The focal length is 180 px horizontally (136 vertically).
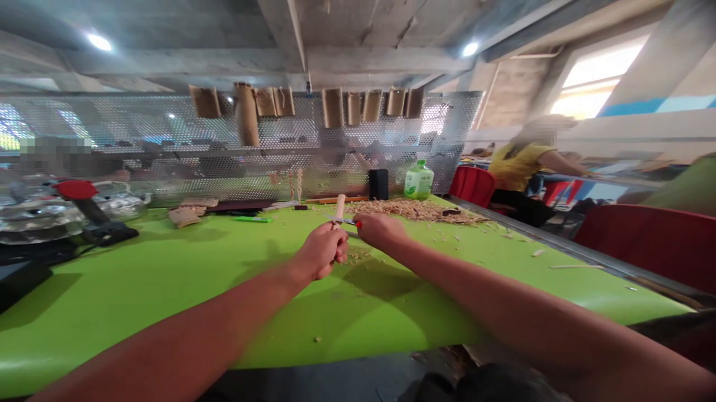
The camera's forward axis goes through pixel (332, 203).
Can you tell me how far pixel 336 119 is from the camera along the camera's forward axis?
0.604 meters

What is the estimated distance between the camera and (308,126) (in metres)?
4.252

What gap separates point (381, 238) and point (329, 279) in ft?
0.452

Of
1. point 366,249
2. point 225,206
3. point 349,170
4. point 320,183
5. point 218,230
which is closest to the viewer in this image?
point 366,249

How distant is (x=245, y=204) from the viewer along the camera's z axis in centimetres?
74.6

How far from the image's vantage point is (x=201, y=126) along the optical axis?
21.175ft

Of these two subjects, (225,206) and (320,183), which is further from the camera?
(320,183)

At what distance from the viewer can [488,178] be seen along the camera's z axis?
1384 mm

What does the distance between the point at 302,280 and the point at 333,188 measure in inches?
27.22

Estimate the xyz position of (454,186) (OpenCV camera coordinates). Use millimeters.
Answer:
(1187, -220, 1724)

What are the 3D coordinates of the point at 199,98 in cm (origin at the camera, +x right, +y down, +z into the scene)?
(-38.8, -40.9, 51.6)

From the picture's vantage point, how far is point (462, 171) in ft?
5.142

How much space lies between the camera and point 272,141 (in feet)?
23.419

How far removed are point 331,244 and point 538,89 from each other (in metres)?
7.123

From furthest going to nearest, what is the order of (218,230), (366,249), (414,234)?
1. (218,230)
2. (414,234)
3. (366,249)

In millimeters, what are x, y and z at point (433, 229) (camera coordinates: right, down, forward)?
(285, 94, 500)

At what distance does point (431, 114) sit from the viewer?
0.661 meters

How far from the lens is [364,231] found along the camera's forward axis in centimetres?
34.7

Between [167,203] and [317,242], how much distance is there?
2.786 feet

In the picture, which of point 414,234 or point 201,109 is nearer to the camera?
point 414,234

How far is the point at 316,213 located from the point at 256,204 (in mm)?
273

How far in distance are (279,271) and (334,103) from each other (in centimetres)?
65.6
